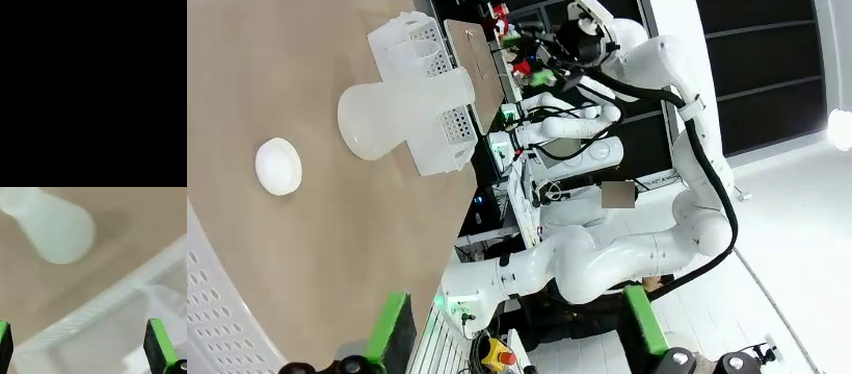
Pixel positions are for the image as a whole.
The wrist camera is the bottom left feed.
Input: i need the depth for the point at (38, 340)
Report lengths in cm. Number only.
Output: 31.3
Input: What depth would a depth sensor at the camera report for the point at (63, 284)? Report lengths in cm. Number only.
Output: 39.3
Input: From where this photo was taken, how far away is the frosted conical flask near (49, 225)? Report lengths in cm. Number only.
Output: 30.0
